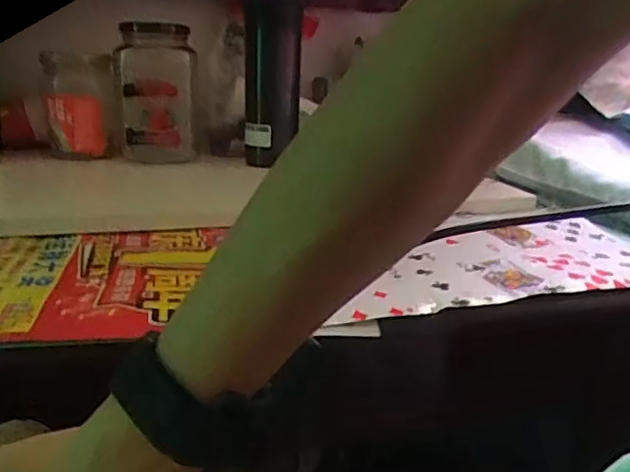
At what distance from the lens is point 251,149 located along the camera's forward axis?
725 mm

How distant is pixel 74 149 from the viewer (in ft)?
2.40

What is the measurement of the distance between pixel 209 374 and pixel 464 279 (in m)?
0.25

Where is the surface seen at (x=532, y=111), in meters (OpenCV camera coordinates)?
(0.076, -0.043, 0.202)

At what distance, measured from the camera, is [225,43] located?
34.77 inches

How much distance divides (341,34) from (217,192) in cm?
35.8

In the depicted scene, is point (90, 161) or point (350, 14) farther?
point (350, 14)

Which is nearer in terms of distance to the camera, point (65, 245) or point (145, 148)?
point (65, 245)

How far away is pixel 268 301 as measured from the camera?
0.694ft

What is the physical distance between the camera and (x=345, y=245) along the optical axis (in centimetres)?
20.6

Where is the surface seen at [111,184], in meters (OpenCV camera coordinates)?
(-0.266, -0.068, 0.759)

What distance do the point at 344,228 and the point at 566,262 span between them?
0.32m

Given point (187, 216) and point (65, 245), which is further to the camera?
point (187, 216)

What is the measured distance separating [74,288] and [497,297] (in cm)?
28.3

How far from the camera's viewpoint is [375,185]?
7.75 inches

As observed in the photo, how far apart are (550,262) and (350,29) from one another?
1.970 feet

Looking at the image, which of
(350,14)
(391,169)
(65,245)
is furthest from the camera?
(350,14)

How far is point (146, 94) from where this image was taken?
702 millimetres

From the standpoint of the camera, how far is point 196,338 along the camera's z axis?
0.22 meters

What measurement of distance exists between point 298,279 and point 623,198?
0.51 meters

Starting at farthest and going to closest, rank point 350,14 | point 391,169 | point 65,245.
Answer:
point 350,14 > point 65,245 > point 391,169

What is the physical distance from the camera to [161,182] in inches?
29.79

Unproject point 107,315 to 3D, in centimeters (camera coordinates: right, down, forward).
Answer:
(-12.3, 4.7, 34.4)
